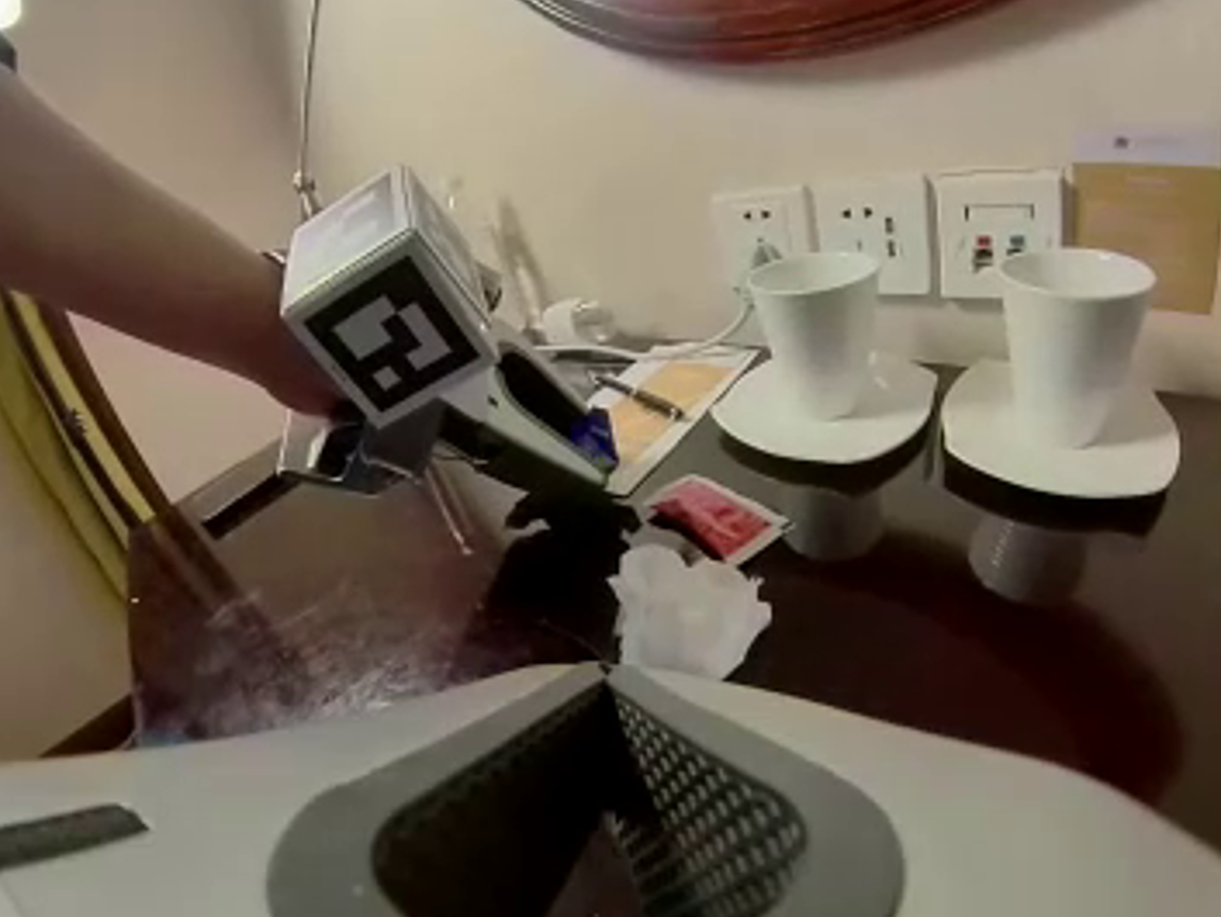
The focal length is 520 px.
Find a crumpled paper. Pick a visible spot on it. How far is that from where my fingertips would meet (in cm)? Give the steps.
Where the fingertips would meet: pixel (570, 643), depth: about 10.7 cm
Crumpled paper: pixel (686, 610), depth: about 21.0 cm
Forward = object depth - fingertip depth = 21.0 - 10.7 = 10.3 cm
Right of the fingertips: about 4.2 cm
Down from the fingertips: about 3.7 cm
Total distance = sqrt(forward^2 + right^2 + down^2) = sqrt(10.3^2 + 4.2^2 + 3.7^2) = 11.7 cm
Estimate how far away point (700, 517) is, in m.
0.29
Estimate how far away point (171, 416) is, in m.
0.92
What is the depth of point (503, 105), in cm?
56.7
